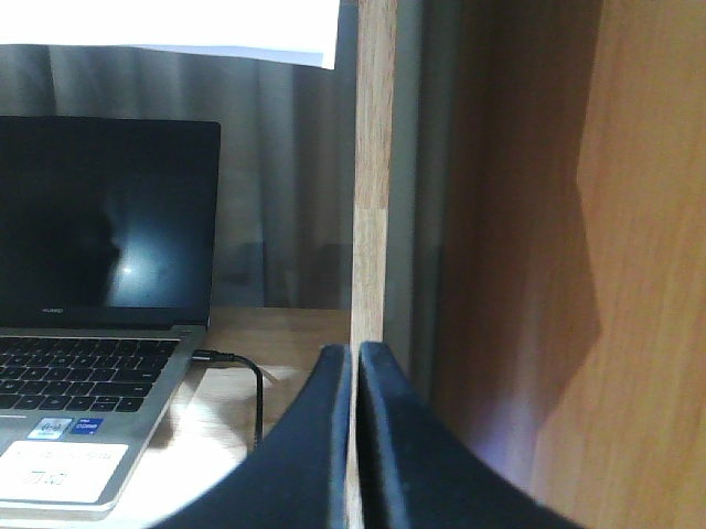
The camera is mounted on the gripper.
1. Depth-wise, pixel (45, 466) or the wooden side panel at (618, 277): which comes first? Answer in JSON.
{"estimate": "wooden side panel at (618, 277)"}
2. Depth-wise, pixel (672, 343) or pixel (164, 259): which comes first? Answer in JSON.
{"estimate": "pixel (672, 343)"}
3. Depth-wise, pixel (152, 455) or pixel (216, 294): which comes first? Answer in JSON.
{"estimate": "pixel (152, 455)"}
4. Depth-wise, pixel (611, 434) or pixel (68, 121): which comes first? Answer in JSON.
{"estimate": "pixel (611, 434)"}
